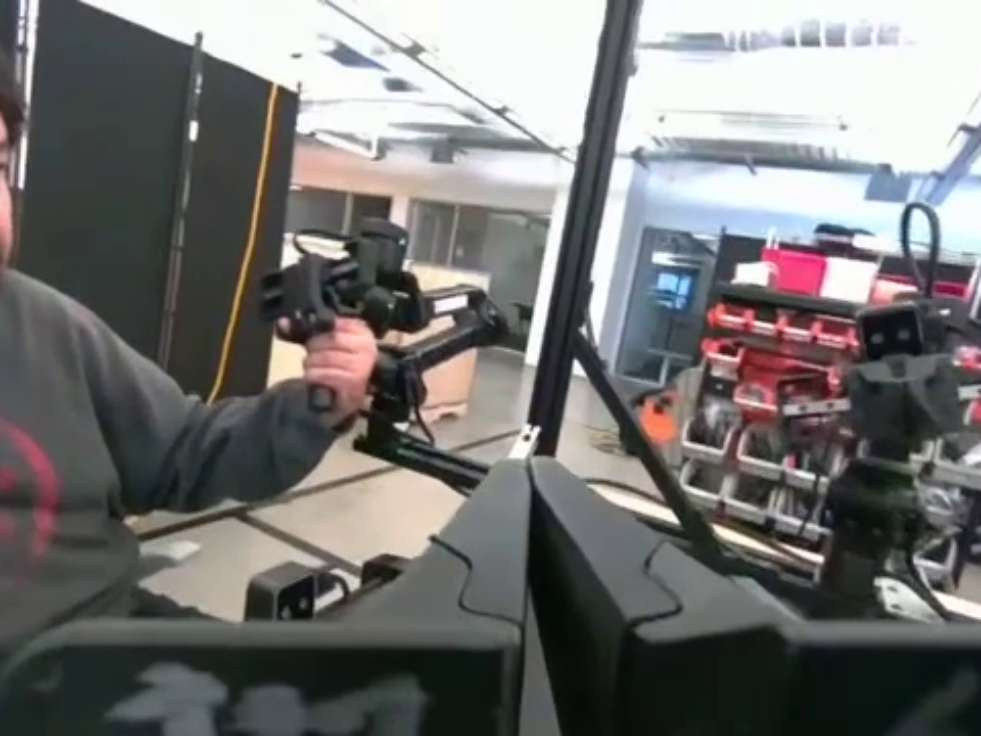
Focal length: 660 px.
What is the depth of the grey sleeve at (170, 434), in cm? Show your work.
Real span ≈ 22.9 cm
Endpoints: (99, 413), (304, 474)
Apparent span = √((304 - 99)² + (474 - 413)²) = 214 px
Distance from the camera = focal length · real span / apparent span = 660 · 22.9 / 214 = 70.6 cm
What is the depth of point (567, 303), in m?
0.792
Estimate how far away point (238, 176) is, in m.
2.504
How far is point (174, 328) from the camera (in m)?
2.470
